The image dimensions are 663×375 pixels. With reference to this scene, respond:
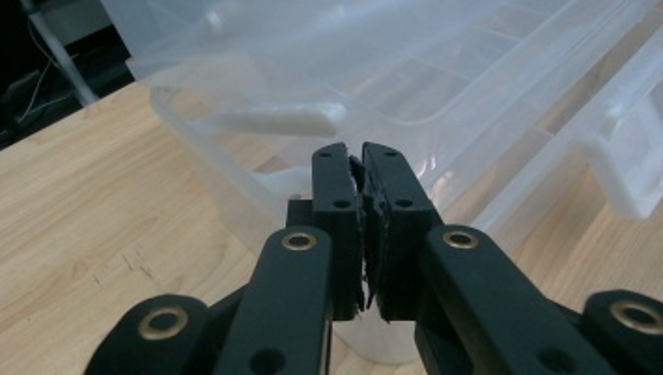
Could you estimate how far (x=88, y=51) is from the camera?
1.82 meters

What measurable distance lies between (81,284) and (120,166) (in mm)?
108

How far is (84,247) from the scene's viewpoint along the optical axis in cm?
27.7

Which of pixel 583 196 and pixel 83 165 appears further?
pixel 83 165

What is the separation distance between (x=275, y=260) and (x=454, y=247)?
0.108 feet

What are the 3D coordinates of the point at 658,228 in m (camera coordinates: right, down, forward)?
(0.198, 0.025, 0.245)

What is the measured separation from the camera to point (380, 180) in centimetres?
9.7

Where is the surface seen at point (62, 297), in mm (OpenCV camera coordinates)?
(-170, 70, 252)

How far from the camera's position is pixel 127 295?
0.25m

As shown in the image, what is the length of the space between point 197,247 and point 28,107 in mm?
1740

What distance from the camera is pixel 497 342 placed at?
0.05m

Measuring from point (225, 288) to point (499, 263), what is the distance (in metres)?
0.20

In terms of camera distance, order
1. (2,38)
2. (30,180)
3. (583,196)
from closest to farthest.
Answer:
(583,196) < (30,180) < (2,38)

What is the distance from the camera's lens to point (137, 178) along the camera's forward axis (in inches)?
12.58

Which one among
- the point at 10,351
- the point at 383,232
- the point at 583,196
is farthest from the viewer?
the point at 583,196

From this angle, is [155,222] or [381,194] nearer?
[381,194]

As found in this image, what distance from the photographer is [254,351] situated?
5.3 centimetres

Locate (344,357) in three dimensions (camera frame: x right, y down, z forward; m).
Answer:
(0.007, 0.090, 0.213)

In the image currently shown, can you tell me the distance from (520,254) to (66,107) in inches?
69.79

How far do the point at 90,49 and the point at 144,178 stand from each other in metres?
1.88

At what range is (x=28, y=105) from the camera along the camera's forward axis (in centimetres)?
158.1

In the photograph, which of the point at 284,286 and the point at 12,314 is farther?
the point at 12,314

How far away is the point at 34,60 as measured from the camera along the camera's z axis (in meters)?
1.62
